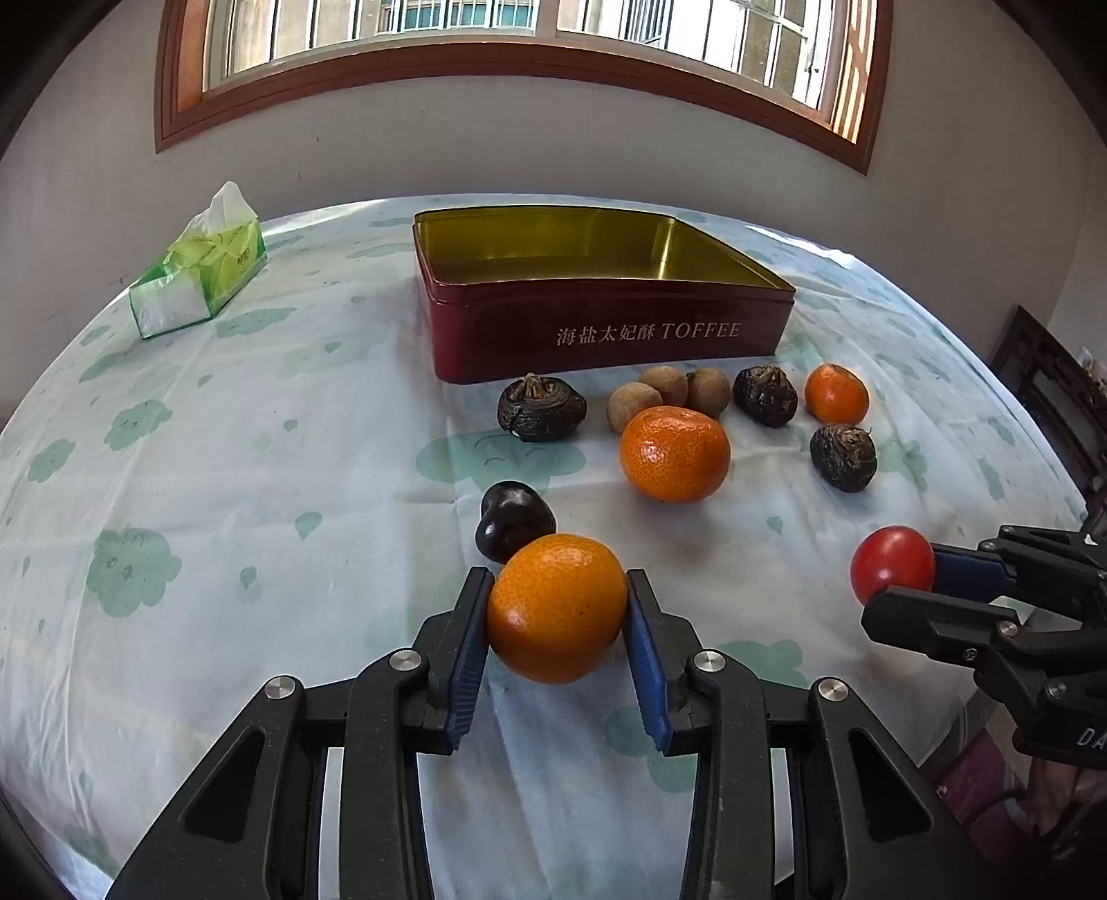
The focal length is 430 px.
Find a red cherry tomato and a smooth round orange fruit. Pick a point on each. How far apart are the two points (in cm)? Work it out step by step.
Red cherry tomato: at (893, 554), depth ~ 9.7 cm
Smooth round orange fruit: at (559, 595), depth ~ 9.6 cm
Offset across the image ~ 10.1 cm
Depth offset = 9.7 - 9.6 = 0.1 cm
Straight-line distance = sqrt(offset across the image**2 + depth offset**2) = sqrt(10.1**2 + 0.1**2) = 10.1 cm
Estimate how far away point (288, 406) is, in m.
0.181
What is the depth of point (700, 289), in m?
0.208
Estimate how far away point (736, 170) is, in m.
0.643
